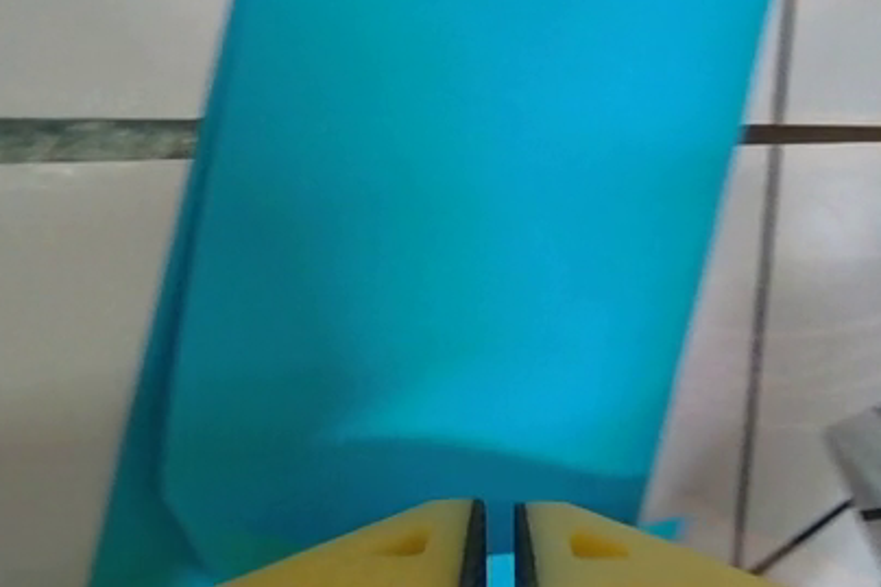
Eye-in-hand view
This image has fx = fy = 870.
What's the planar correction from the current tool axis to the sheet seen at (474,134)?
Aligning the claw with the sheet seen at (474,134) in the end effector's frame takes 0.1 inches to the left and 1.3 inches up.

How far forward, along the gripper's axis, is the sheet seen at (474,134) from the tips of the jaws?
For the fingertips to be even with the sheet seen at (474,134), the arm must advance 1.5 inches.

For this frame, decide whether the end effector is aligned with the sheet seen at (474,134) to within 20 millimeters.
Nope

